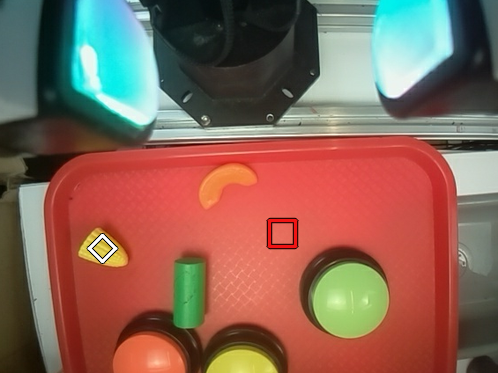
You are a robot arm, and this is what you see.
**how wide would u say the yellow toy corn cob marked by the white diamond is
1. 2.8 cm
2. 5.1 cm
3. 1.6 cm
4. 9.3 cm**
1.

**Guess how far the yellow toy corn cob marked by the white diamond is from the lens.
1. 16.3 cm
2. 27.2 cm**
2.

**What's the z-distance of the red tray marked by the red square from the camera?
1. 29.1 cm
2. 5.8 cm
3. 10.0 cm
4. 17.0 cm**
1.

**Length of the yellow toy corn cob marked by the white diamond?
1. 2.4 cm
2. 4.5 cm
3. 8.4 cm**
2.

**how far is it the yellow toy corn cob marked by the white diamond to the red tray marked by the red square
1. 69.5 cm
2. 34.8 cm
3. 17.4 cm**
3.

